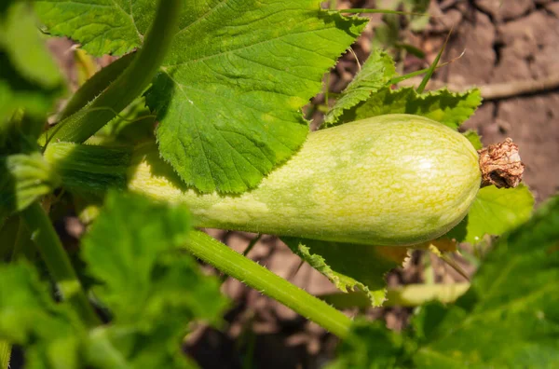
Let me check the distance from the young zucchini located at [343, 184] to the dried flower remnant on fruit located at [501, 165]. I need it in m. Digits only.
0.096
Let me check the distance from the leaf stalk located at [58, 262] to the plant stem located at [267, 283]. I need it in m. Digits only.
0.117
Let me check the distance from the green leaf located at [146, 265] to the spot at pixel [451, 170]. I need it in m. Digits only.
0.205
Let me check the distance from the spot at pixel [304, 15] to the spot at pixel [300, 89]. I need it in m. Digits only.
0.040
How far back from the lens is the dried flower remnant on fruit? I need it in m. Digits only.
0.525
